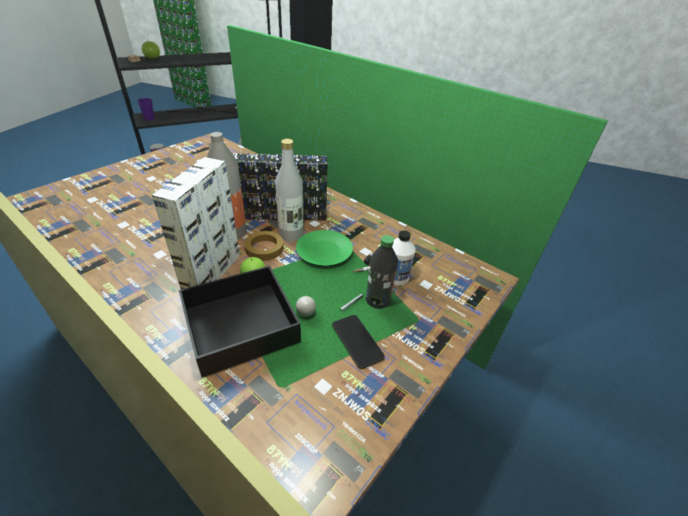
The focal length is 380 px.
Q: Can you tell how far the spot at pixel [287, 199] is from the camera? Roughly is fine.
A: Approx. 107 cm
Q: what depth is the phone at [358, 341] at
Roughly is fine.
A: Approx. 88 cm
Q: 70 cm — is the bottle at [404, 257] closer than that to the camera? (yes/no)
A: No
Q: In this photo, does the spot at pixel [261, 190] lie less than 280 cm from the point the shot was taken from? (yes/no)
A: Yes
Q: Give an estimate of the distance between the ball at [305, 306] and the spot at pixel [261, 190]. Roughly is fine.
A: Approx. 45 cm
